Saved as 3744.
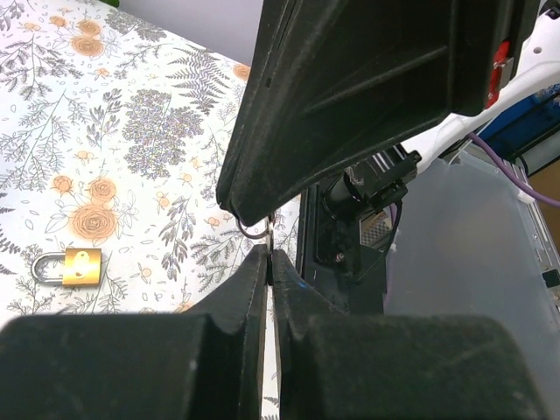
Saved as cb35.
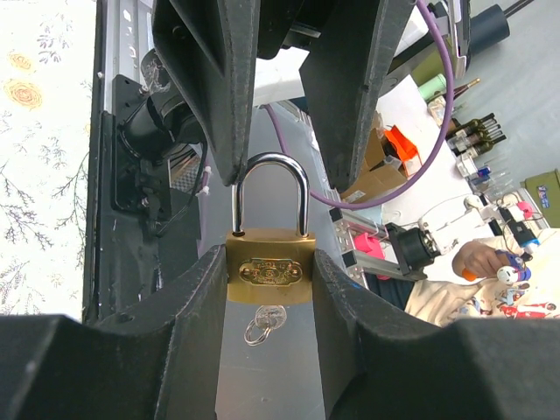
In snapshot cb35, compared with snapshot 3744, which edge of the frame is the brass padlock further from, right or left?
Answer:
left
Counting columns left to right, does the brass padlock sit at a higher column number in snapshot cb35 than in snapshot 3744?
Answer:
yes
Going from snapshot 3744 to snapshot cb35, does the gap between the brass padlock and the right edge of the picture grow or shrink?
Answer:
shrink
